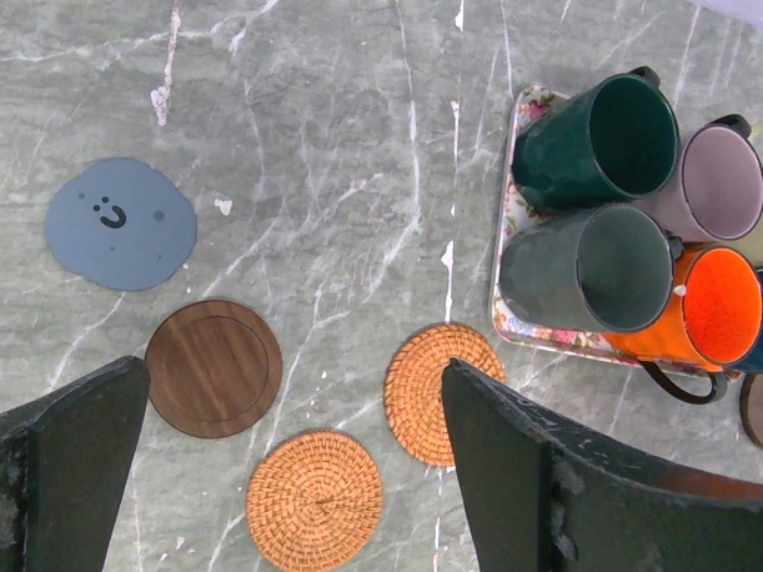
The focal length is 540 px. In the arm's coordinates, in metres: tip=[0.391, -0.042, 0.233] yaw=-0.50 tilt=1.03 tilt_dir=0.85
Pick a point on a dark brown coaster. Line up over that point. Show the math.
Dark brown coaster: pixel (214, 355)
Where the gripper would land: (189, 361)
Offset right in the image ~ 0.016 m
Offset up in the image ~ 0.004 m
Image right, in the arm's axes = (cos(yaw), sin(yaw)) = (cos(-0.50), sin(-0.50)) = (0.878, -0.479)
Image up, in the arm's axes = (-sin(yaw), cos(yaw)) = (0.479, 0.878)
Move = offset right * image right + offset up * image up = 0.016 * (0.878, -0.479) + 0.004 * (0.479, 0.878) = (0.016, -0.004) m
Target = tip + move = (0.391, -0.042) + (0.016, -0.004) = (0.407, -0.046) m
Distance to move = sqrt(0.016**2 + (-0.004)**2) = 0.016 m
Lined up to begin with (within 0.02 m)? 0.016 < 0.02, so yes
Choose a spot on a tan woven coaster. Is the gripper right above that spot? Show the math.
Tan woven coaster: pixel (312, 502)
Where the gripper would land: (189, 361)
Offset right in the image ~ 0.088 m
Offset up in the image ~ -0.096 m
Image right, in the arm's axes = (cos(yaw), sin(yaw)) = (cos(-0.50), sin(-0.50)) = (0.878, -0.479)
Image up, in the arm's axes = (-sin(yaw), cos(yaw)) = (0.479, 0.878)
Move = offset right * image right + offset up * image up = 0.088 * (0.878, -0.479) + (-0.096) * (0.479, 0.878) = (0.031, -0.126) m
Target = tip + move = (0.391, -0.042) + (0.031, -0.126) = (0.422, -0.168) m
Distance to move = sqrt(0.031**2 + (-0.126)**2) = 0.130 m
Lined up (within 0.02 m)? 0.130 >= 0.02, so no
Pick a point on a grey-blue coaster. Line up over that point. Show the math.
Grey-blue coaster: pixel (121, 217)
Where the gripper would land: (189, 361)
Offset right in the image ~ -0.046 m
Offset up in the image ~ 0.090 m
Image right, in the arm's axes = (cos(yaw), sin(yaw)) = (cos(-0.50), sin(-0.50)) = (0.878, -0.479)
Image up, in the arm's axes = (-sin(yaw), cos(yaw)) = (0.479, 0.878)
Move = offset right * image right + offset up * image up = -0.046 * (0.878, -0.479) + 0.090 * (0.479, 0.878) = (0.003, 0.101) m
Target = tip + move = (0.391, -0.042) + (0.003, 0.101) = (0.394, 0.059) m
Distance to move = sqrt(0.003**2 + 0.101**2) = 0.101 m
Lined up to begin with (within 0.02 m)? 0.101 >= 0.02, so no
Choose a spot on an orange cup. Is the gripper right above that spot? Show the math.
Orange cup: pixel (702, 334)
Where the gripper would land: (189, 361)
Offset right in the image ~ 0.387 m
Offset up in the image ~ 0.027 m
Image right, in the arm's axes = (cos(yaw), sin(yaw)) = (cos(-0.50), sin(-0.50)) = (0.878, -0.479)
Image up, in the arm's axes = (-sin(yaw), cos(yaw)) = (0.479, 0.878)
Move = offset right * image right + offset up * image up = 0.387 * (0.878, -0.479) + 0.027 * (0.479, 0.878) = (0.353, -0.162) m
Target = tip + move = (0.391, -0.042) + (0.353, -0.162) = (0.744, -0.204) m
Distance to move = sqrt(0.353**2 + (-0.162)**2) = 0.388 m
Lined up (within 0.02 m)? 0.388 >= 0.02, so no
